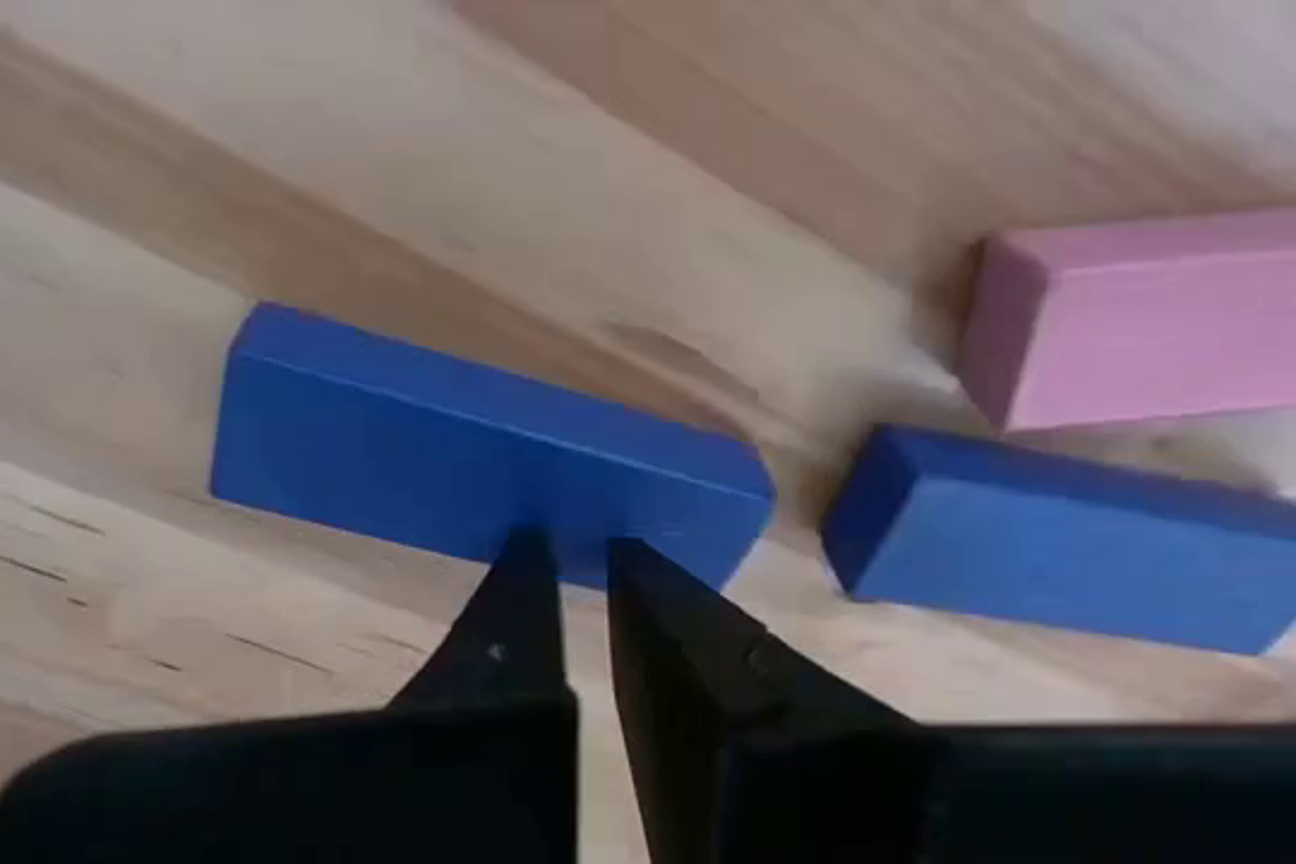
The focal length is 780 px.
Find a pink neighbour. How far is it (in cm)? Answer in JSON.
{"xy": [1129, 315], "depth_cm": 9.5}
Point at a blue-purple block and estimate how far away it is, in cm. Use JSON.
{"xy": [457, 445], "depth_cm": 9.8}
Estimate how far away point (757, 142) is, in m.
0.094
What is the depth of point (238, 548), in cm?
12.3
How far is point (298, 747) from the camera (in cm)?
3.9
